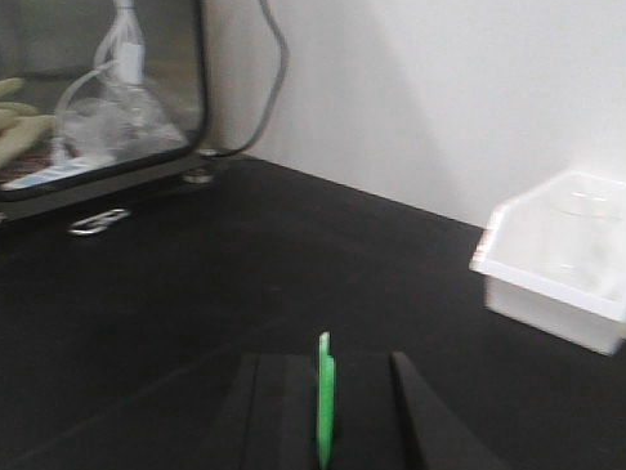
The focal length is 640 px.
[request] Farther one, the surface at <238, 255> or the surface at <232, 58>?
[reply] the surface at <232, 58>
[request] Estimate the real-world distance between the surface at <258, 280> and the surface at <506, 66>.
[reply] 42.8 centimeters
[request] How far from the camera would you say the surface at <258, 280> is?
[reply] 76.9 centimeters
